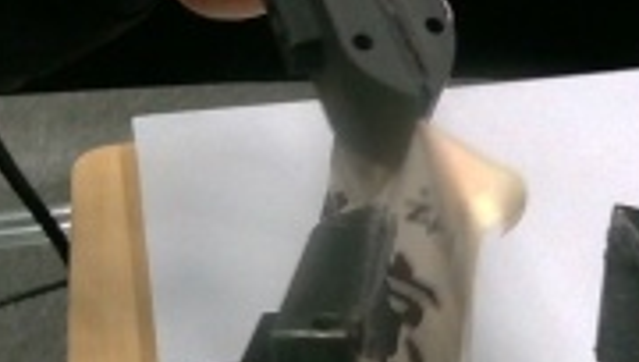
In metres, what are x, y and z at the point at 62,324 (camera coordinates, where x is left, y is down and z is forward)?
(0.400, 0.229, 1.264)

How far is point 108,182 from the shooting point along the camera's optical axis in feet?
1.782

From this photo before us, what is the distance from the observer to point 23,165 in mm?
1571

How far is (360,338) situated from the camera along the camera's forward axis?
0.072 metres

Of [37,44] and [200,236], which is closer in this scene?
[37,44]

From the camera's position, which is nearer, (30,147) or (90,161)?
(90,161)

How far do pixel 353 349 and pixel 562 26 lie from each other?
143.9cm

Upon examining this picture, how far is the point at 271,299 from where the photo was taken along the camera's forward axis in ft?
1.406

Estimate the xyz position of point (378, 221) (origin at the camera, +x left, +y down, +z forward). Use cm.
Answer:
(-0.9, 0.6, 11.3)

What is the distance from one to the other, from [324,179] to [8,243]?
3.428ft

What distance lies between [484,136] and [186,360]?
27.1 cm

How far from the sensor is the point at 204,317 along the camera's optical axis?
42.1 cm

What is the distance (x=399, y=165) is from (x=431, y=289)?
2.1 cm

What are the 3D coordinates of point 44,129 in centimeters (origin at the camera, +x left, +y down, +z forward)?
(55.0, -10.1, 166.3)

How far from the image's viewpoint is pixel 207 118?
22.22 inches

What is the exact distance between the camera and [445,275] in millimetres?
107

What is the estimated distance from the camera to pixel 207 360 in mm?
398

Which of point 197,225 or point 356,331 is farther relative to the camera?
point 197,225

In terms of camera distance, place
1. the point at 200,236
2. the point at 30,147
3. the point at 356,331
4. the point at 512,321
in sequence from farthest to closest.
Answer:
the point at 30,147
the point at 200,236
the point at 512,321
the point at 356,331

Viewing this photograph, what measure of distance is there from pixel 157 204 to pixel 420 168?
397 millimetres

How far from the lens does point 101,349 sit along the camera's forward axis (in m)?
0.429

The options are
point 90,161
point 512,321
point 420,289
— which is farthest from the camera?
point 90,161

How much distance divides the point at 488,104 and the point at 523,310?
209 millimetres
